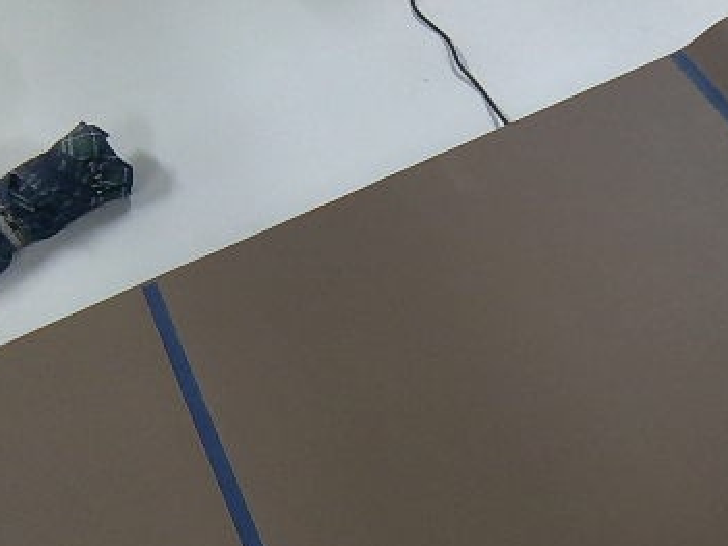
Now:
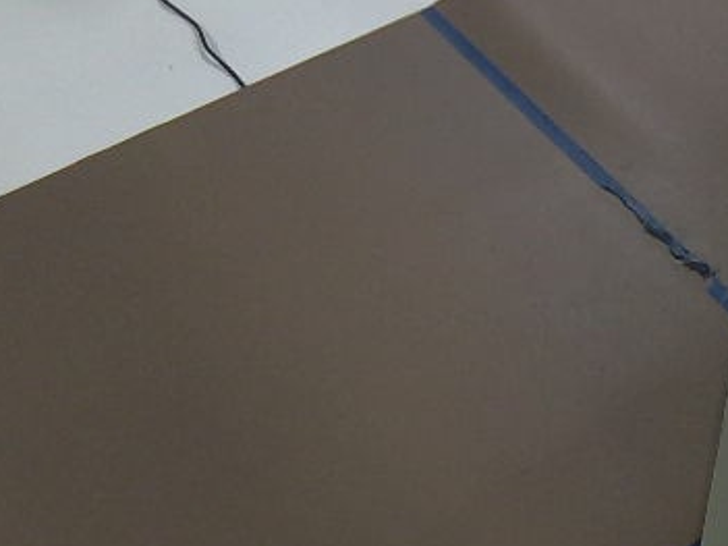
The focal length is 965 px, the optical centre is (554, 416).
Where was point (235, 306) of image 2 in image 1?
[513, 325]
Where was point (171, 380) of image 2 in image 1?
[461, 388]
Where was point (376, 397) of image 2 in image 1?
[633, 417]
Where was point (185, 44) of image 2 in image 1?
[438, 58]
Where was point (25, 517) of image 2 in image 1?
[349, 495]
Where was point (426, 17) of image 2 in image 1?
[675, 61]
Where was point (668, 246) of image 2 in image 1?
out of view
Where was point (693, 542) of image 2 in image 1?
out of view
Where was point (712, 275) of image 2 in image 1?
out of view
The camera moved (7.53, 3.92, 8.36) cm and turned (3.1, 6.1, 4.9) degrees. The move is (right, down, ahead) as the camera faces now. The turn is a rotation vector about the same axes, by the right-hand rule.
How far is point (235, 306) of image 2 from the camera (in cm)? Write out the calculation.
Same point in image 1: (513, 325)
Lens distortion: small
Without the rotation = (513, 325) rotated by (-3.1, -6.1, -4.9) degrees = (404, 385)
Parallax in x = 404 - 235 = 169 px
Pixels from centre = 404 - 554 = -150 px
Depth = (focal length * move right - pixels from centre * move ahead) / parallax = (965 * 7.53 - (-150) * 8.36) / 169 = (7266.45 - (-1254)) / 169 = 8520.45 / 169 = 50.4 cm
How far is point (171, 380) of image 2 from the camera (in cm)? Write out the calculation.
Same point in image 1: (461, 388)
Lens distortion: small
Without the rotation = (461, 388) rotated by (-3.1, -6.1, -4.9) degrees = (356, 453)
Parallax in x = 356 - 171 = 185 px
Pixels from centre = 356 - 554 = -198 px
Depth = (focal length * move right - pixels from centre * move ahead) / parallax = (965 * 7.53 - (-198) * 8.36) / 185 = (7266.45 - (-1655.28)) / 185 = 8921.73 / 185 = 48.2 cm
